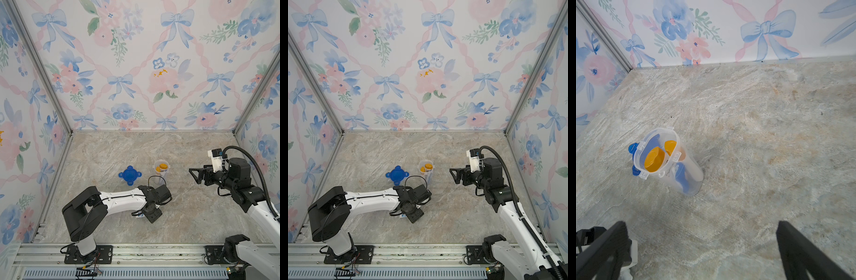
The distance from the camera to the yellow-capped bottle @ (655, 158) comes out to two hundred sixty-six millimetres.
The range from the camera to the blue toothbrush @ (682, 176) is two hundred seventy millimetres.
From the viewpoint of this photo, point (718, 238) is two hundred eighty-eight millimetres away.
From the lens, point (722, 35) is about five hundred five millimetres away.
Of point (804, 54) and point (812, 181), the lower depth value goes to point (812, 181).
The depth of point (773, 11) is four hundred twelve millimetres.
